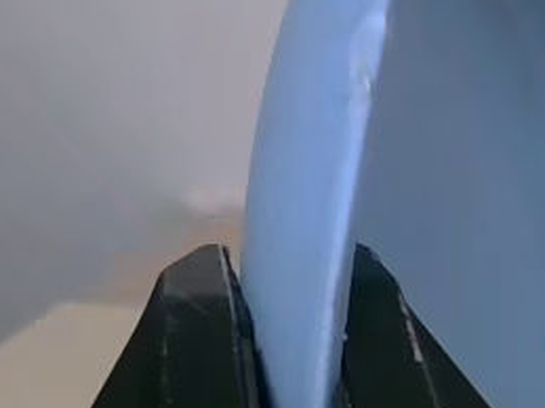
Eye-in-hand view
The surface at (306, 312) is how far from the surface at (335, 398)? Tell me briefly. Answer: About 0.7 cm, straight-line.
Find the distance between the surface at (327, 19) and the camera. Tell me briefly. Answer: About 7.9 cm from the camera.
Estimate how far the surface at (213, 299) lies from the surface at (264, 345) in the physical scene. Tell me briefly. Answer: 0.6 cm
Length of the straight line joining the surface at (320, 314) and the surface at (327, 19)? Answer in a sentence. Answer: They're about 2.8 cm apart.
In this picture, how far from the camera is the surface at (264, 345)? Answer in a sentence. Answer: It's 7.2 cm away.
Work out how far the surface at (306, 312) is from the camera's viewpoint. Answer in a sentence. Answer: The surface at (306, 312) sits about 7.0 cm away.
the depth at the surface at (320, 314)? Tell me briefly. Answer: Roughly 6.9 cm.
